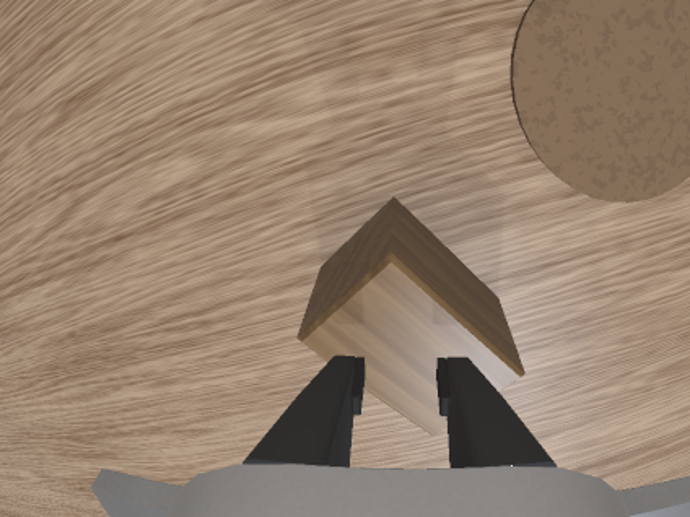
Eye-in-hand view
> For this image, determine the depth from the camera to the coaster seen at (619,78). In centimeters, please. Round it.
12
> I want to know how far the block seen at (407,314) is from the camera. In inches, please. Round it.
5
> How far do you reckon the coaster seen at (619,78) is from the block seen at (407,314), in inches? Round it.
4
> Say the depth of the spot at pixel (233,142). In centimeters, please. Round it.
15
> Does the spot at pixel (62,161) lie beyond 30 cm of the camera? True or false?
False.
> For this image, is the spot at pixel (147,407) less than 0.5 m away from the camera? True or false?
True.
